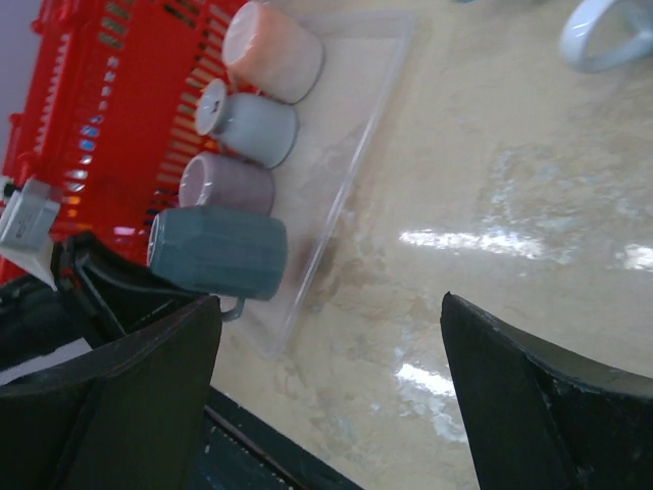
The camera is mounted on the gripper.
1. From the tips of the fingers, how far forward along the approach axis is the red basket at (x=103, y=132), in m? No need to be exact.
around 0.30 metres
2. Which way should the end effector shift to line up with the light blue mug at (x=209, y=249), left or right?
left
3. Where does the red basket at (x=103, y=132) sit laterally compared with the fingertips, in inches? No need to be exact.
left: 10 inches
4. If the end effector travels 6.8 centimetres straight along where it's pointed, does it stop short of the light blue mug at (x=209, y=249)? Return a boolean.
true
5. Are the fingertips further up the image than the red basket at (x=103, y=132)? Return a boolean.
false
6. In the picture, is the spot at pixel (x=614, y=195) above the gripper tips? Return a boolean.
true
